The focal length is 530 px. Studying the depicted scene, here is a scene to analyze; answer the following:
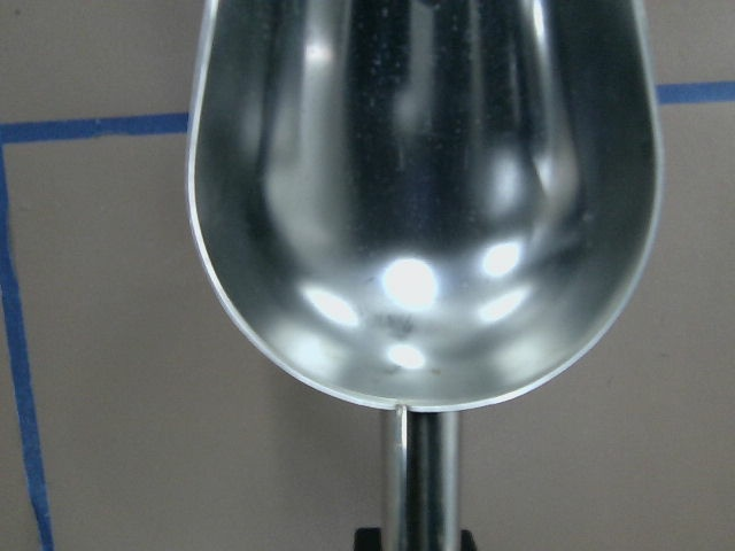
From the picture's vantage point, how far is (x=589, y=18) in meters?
0.16

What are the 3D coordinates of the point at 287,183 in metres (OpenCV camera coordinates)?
(-0.025, -0.028, 0.161)

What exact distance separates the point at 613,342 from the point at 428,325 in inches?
6.80

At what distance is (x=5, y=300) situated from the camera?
270 millimetres

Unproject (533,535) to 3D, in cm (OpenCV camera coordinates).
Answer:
(9.2, 14.7, 29.7)

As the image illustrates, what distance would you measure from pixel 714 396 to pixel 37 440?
1.203 ft

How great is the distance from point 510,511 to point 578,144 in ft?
0.71

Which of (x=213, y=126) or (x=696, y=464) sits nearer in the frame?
(x=213, y=126)

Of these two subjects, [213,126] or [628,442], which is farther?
[628,442]

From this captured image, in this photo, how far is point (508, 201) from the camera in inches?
6.42

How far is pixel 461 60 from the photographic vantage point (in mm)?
163

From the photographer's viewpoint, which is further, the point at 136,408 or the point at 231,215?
the point at 136,408

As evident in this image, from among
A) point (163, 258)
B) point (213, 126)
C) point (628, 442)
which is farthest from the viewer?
point (628, 442)

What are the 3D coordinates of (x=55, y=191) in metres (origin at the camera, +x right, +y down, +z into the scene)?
(-0.157, -0.041, 0.265)

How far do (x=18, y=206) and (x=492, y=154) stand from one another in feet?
0.78

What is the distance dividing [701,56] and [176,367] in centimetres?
31.5

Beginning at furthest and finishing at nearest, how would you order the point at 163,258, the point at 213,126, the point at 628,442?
the point at 628,442 > the point at 163,258 > the point at 213,126

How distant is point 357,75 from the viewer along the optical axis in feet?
0.53

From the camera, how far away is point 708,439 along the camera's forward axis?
29.5 cm

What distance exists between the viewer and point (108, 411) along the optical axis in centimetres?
27.9

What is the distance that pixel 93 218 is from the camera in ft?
0.88

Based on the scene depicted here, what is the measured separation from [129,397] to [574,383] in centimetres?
23.7

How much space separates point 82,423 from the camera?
0.28 meters
